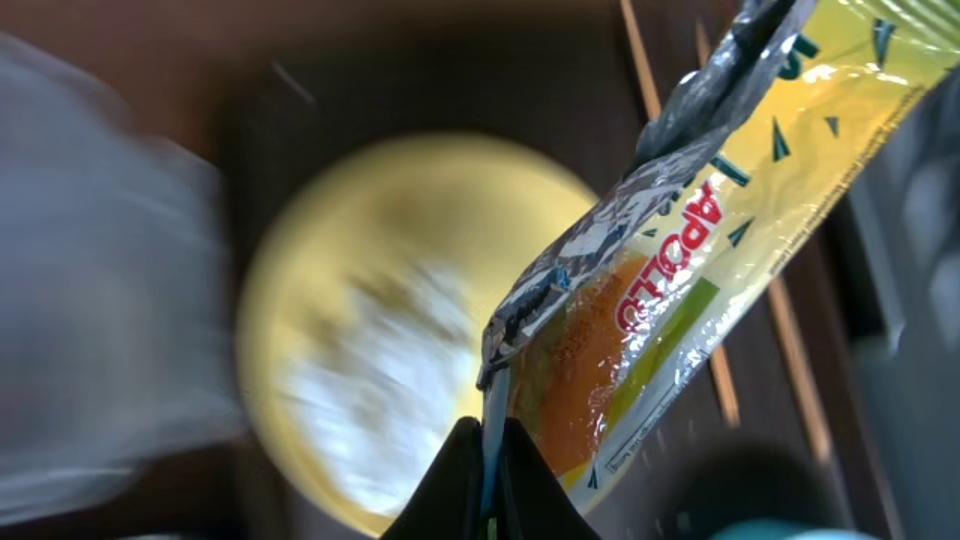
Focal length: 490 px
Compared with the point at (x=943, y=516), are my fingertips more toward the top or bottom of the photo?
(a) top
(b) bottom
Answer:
(a)
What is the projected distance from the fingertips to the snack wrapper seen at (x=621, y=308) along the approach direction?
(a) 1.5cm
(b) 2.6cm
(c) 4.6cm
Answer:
(a)
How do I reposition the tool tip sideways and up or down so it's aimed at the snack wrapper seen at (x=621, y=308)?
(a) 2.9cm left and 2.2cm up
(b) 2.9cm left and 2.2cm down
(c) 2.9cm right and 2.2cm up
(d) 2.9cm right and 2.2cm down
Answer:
(c)
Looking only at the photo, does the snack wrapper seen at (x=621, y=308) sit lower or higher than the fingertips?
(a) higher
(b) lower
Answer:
(a)
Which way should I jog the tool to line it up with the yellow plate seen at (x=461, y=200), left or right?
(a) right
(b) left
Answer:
(b)
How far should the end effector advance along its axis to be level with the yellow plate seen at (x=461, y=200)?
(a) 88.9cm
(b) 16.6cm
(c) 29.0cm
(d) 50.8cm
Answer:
(b)
